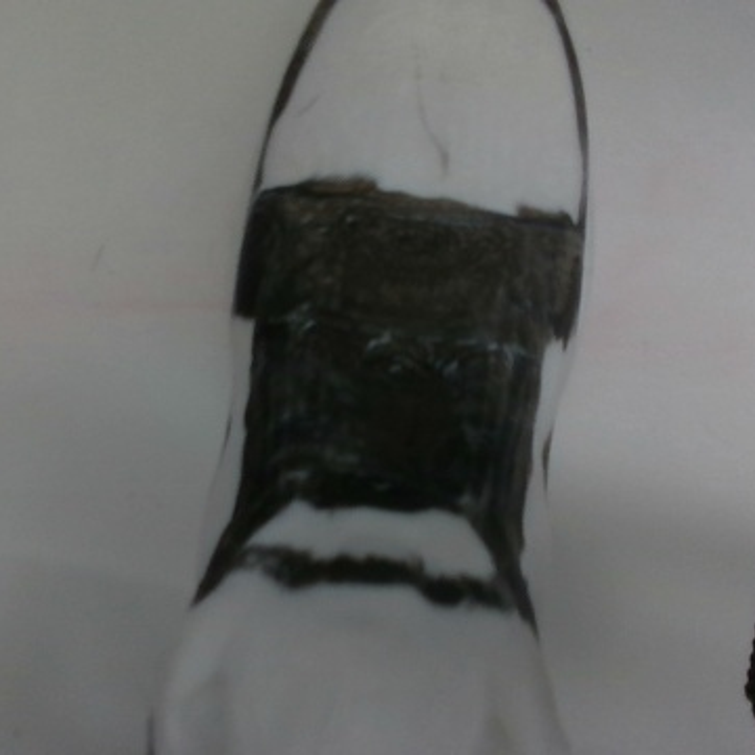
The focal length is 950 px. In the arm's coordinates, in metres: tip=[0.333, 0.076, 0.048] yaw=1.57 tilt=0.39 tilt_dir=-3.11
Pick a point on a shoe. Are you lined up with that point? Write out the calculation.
Shoe: pixel (395, 359)
Where the gripper would land: (378, 638)
Gap right in the picture: about 0.002 m
Gap up in the picture: about 0.034 m
Picture right, in the arm's axes = (cos(yaw), sin(yaw)) = (cos(1.57), sin(1.57)) = (0.001, 1.000)
Picture up, in the arm's axes = (-sin(yaw), cos(yaw)) = (-1.000, 0.001)
Move = gap right * picture right + gap up * picture up = 0.002 * (0.001, 1.000) + 0.034 * (-1.000, 0.001) = (-0.034, 0.002) m
Target = tip + move = (0.333, 0.076) + (-0.034, 0.002) = (0.299, 0.078) m
Length of the move = sqrt((-0.034)^2 + 0.002^2) = 0.034 m
Lined up (within 0.02 m)? 0.034 >= 0.02, so no
